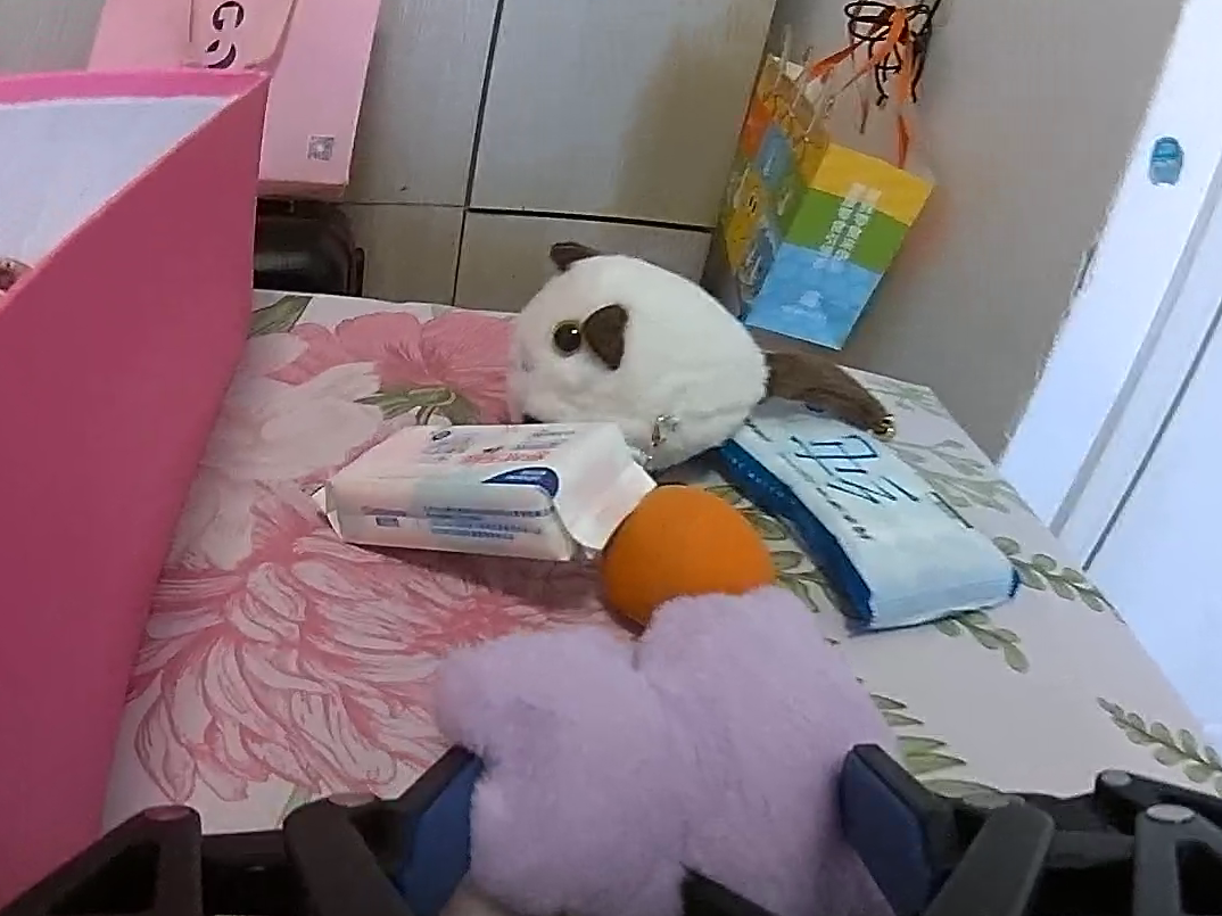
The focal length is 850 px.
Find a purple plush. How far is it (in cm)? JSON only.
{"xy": [686, 745], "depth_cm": 14.7}
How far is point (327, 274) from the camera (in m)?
0.77
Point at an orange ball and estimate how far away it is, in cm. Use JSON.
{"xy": [686, 541], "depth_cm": 22.4}
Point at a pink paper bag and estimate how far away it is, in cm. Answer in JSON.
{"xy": [300, 22], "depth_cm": 67.4}
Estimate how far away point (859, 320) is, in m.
0.79
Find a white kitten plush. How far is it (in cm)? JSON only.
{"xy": [617, 340], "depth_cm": 25.3}
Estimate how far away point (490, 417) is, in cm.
30.6
